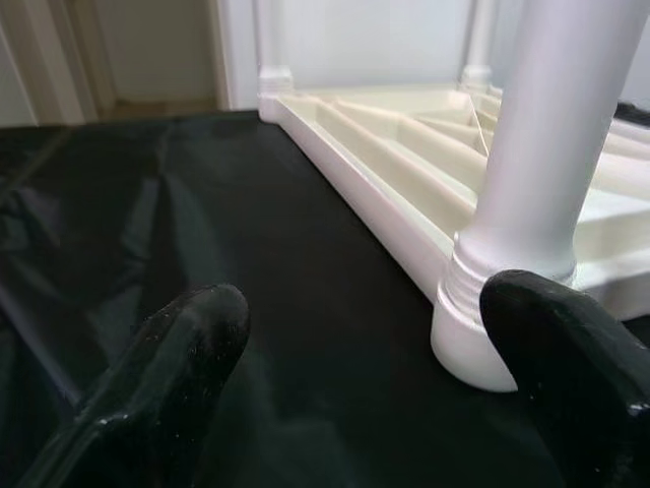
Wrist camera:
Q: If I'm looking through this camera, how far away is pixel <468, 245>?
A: It's 161 millimeters away.
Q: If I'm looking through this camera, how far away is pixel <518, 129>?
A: It's 139 millimeters away.
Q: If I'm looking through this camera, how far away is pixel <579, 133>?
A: It's 131 millimeters away.
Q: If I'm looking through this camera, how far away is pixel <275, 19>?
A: It's 522 millimeters away.
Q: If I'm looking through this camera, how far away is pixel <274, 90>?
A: It's 533 millimeters away.
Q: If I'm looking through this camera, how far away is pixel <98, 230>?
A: It's 286 millimeters away.
